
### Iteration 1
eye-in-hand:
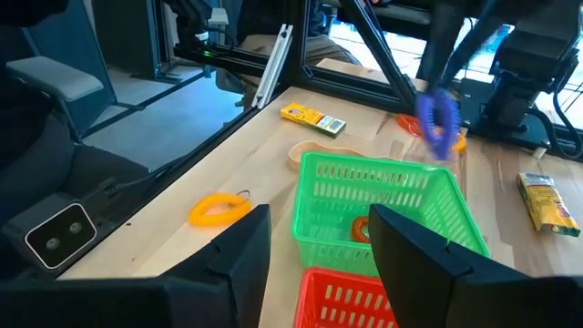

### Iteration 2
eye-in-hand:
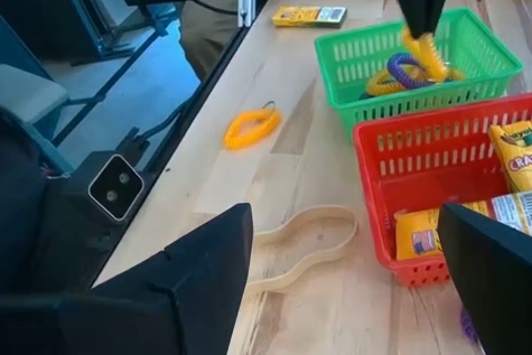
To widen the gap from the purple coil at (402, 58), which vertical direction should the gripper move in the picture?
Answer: down
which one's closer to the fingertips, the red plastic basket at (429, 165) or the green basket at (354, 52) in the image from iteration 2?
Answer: the red plastic basket
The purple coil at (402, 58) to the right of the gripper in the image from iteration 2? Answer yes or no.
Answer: yes
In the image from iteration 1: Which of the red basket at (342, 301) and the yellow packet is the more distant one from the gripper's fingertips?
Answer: the yellow packet
